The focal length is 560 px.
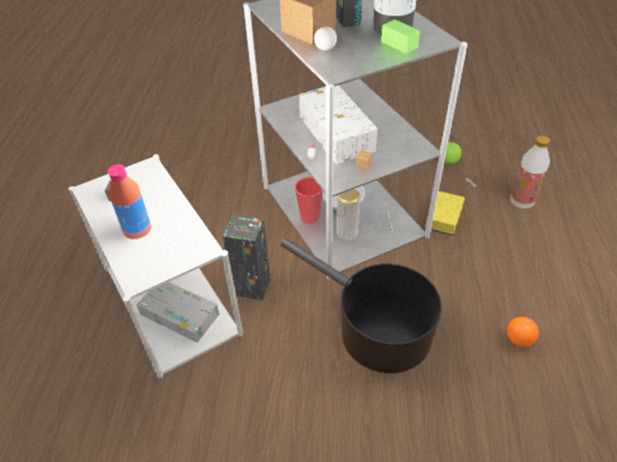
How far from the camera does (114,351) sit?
1194 millimetres

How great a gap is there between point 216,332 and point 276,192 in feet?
1.525

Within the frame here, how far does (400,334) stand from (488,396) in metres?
0.210

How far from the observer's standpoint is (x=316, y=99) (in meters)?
1.263

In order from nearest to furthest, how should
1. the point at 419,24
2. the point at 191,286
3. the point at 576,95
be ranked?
the point at 419,24 → the point at 191,286 → the point at 576,95

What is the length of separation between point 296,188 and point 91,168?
652 millimetres

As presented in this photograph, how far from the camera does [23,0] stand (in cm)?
243.1

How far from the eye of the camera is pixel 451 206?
4.651 ft

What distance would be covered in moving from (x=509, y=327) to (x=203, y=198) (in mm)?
839

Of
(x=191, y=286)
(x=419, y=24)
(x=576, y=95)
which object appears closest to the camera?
(x=419, y=24)

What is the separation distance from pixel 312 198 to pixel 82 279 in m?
0.587

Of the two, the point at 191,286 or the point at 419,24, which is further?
the point at 191,286

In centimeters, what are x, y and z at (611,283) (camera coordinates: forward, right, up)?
(129.1, 68.8, -11.8)

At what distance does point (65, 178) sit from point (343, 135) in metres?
0.880

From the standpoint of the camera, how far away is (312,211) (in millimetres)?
1399

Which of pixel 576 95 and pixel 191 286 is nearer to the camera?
pixel 191 286

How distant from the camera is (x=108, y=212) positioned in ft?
3.630

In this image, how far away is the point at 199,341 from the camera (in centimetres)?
119.6

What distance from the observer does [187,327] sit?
1175 millimetres

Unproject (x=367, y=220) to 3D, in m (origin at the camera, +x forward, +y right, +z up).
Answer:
(1.440, 0.150, 0.026)

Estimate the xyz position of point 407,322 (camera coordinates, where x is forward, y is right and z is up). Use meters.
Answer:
(1.224, 0.216, -0.199)

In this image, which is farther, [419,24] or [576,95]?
[576,95]

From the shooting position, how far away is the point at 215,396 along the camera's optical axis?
111.6 cm
